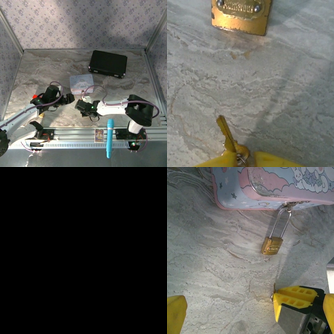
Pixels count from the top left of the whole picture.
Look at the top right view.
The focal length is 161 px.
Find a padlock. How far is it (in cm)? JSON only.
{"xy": [239, 14], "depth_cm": 7.5}
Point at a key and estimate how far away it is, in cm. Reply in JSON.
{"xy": [226, 133], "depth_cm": 9.6}
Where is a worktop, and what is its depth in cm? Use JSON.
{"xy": [317, 82], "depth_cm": 8.7}
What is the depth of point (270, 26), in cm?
8.8
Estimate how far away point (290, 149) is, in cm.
9.1
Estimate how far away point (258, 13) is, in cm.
7.4
